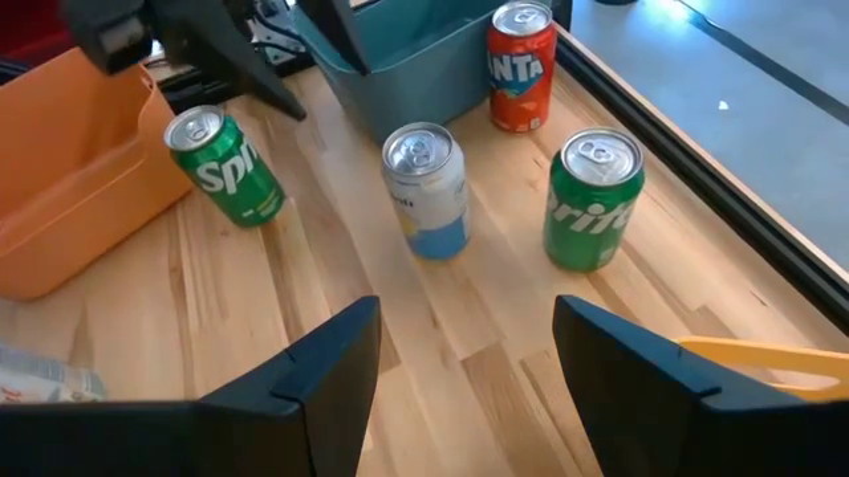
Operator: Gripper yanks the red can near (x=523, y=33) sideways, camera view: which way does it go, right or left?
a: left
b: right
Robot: a
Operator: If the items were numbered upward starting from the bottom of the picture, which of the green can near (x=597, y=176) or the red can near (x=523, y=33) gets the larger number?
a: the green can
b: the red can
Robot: b
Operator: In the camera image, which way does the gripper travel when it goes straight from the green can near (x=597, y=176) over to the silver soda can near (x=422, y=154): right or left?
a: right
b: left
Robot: b
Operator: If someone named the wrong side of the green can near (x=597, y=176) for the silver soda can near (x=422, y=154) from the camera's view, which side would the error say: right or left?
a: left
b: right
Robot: b
